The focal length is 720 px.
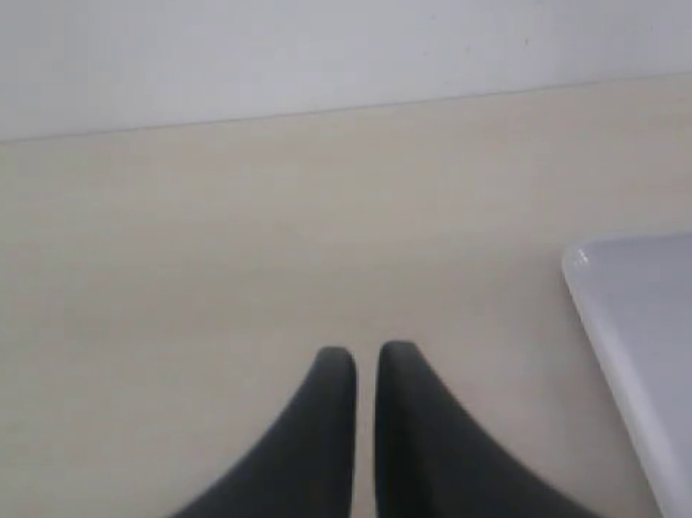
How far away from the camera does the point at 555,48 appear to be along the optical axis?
631mm

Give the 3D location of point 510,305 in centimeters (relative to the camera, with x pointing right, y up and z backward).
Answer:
(9.4, -2.7, -40.8)

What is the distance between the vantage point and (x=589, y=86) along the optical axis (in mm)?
643

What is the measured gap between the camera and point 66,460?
355 millimetres

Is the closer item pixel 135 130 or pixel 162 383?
pixel 162 383

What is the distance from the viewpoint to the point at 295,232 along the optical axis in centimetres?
49.8

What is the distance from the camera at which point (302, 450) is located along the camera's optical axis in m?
0.082

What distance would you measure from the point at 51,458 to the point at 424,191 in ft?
0.978

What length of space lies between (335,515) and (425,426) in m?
0.023

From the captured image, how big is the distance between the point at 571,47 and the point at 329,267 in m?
0.333

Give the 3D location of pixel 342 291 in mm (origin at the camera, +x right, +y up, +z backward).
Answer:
(-2, -20, -438)

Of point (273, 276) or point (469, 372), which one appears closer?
point (469, 372)

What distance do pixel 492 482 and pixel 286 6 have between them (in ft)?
1.926

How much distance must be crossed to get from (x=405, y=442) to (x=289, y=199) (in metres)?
0.460

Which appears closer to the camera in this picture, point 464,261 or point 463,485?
point 463,485

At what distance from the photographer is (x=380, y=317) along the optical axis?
1.357 feet

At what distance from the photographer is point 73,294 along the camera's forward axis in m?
0.469

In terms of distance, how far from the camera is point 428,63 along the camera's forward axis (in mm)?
638

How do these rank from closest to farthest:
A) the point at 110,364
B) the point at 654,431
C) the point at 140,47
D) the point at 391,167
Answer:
1. the point at 654,431
2. the point at 110,364
3. the point at 391,167
4. the point at 140,47

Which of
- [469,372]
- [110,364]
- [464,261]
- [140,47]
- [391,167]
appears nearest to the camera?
[469,372]

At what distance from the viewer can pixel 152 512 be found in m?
0.324

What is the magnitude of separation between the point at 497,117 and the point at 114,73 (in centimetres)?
33.9

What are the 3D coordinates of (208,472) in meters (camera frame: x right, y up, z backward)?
(-0.064, -0.098, -0.339)
